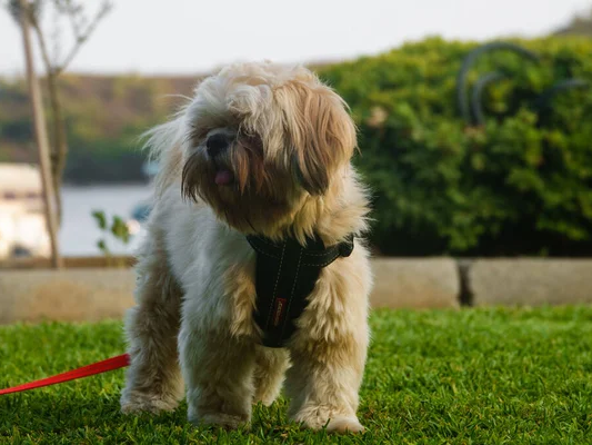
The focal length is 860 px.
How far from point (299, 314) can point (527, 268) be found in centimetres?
471

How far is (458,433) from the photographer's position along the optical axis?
3.68 m

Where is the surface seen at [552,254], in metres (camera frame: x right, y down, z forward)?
(2.71, 0.33, 9.10)

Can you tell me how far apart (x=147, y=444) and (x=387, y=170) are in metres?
5.74

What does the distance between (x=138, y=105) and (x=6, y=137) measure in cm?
419

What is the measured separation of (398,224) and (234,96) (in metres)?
5.44

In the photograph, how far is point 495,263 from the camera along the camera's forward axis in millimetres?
7908

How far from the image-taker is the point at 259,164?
341 cm

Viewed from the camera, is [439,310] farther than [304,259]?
Yes

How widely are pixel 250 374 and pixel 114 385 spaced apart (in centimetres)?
133

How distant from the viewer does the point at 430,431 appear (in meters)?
3.72

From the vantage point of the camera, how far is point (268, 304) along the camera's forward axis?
3.63 m

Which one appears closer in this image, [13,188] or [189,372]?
[189,372]

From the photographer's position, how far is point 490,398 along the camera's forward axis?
424cm

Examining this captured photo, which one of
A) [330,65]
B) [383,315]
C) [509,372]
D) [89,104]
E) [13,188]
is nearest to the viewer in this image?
[509,372]

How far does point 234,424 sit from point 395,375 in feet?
4.50

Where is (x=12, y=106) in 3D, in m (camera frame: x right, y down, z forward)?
(-6.58, -2.70, 20.11)

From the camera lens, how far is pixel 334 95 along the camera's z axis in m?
3.52

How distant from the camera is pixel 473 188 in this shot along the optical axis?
880 cm

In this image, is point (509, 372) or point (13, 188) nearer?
point (509, 372)

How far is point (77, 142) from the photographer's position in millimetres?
21444

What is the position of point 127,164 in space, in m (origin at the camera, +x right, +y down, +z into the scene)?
(-4.25, -1.47, 21.78)

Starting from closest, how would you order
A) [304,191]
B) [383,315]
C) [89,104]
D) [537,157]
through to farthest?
[304,191]
[383,315]
[537,157]
[89,104]
